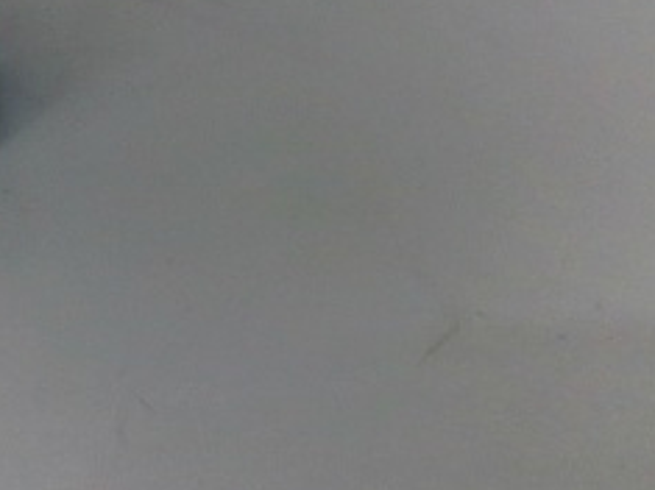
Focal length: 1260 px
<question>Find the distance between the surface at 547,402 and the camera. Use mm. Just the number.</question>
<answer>295</answer>
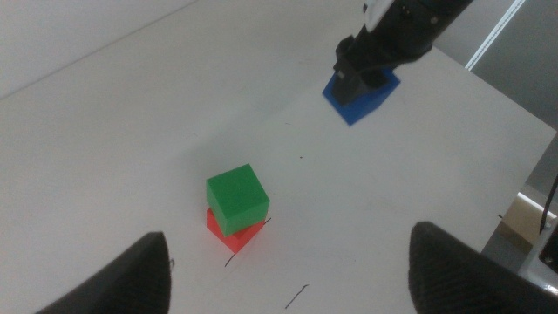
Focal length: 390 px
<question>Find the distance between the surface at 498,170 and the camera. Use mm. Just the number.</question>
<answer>607</answer>
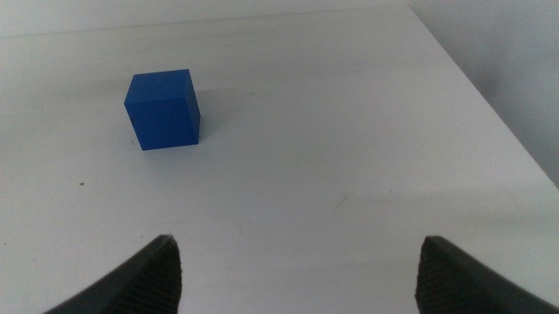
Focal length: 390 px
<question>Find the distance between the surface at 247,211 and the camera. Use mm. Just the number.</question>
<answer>303</answer>
